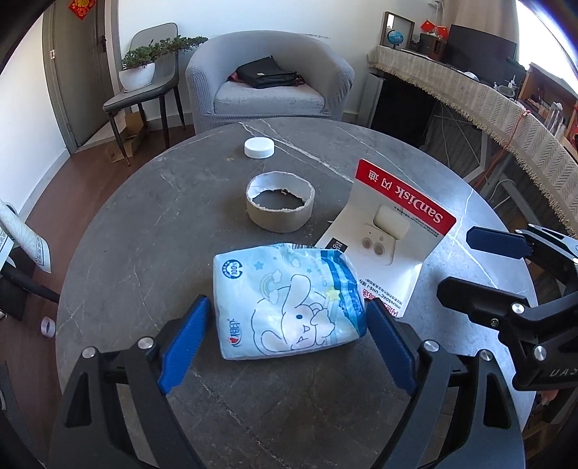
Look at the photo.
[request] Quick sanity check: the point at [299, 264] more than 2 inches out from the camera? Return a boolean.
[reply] True
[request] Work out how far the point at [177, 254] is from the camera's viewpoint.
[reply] It's roughly 0.137 meters from the lens.
